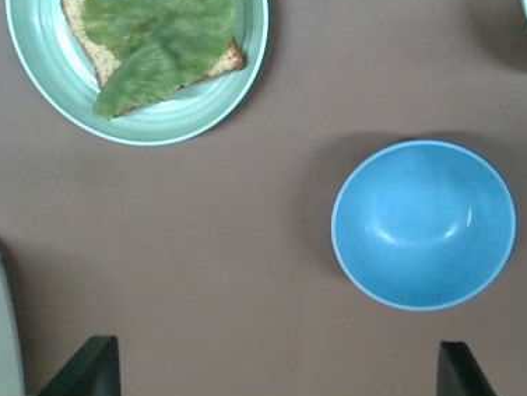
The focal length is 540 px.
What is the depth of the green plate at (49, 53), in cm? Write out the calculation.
Actual span ≈ 19.7 cm
Edges: (6, 6), (267, 6)
Span in the image = 267 − 6 = 261 px
Distance from the camera = focal length × actual span / span in the image = 540 × 19.7 / 261 = 40.8 cm
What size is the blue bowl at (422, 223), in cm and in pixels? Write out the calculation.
Actual span ≈ 13.4 cm
Edges: (331, 225), (515, 225)
Span in the image = 515 − 331 = 184 px
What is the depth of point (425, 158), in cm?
42.2
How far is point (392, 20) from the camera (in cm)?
41.3
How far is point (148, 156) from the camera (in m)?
0.457
